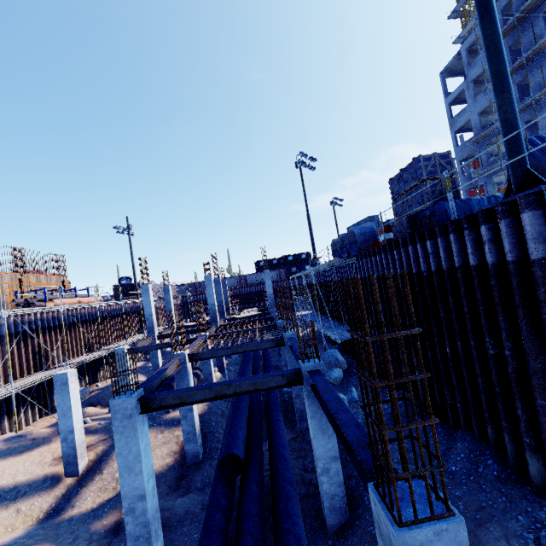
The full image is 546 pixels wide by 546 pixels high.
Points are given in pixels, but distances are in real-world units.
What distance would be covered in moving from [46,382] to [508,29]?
163ft

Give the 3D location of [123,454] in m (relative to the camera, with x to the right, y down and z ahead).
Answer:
(-3.78, 4.58, 6.90)

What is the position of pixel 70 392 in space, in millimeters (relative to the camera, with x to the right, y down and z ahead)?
(-8651, 5081, 11656)

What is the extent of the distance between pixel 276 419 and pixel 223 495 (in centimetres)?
378

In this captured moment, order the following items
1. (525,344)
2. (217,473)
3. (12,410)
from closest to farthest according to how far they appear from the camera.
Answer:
1. (525,344)
2. (217,473)
3. (12,410)

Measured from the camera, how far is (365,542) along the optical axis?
629 centimetres

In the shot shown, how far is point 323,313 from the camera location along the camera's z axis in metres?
23.9

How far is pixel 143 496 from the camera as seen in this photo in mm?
6867

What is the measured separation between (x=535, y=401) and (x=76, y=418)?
1564 cm

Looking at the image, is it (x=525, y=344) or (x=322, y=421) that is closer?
(x=525, y=344)

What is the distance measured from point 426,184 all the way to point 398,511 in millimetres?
9628

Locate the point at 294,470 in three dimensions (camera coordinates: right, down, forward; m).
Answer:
(0.76, 6.89, 9.52)

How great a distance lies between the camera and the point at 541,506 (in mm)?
5613

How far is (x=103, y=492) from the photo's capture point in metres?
10.7

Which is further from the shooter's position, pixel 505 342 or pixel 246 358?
pixel 246 358

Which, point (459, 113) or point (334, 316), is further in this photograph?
point (459, 113)

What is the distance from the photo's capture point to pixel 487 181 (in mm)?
32750

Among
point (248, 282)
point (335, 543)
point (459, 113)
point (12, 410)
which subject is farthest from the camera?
point (248, 282)

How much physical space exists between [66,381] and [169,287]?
15.6m

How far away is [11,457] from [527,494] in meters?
18.4

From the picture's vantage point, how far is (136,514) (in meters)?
6.83

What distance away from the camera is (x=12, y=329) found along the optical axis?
1589 cm

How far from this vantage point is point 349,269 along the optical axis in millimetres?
15602
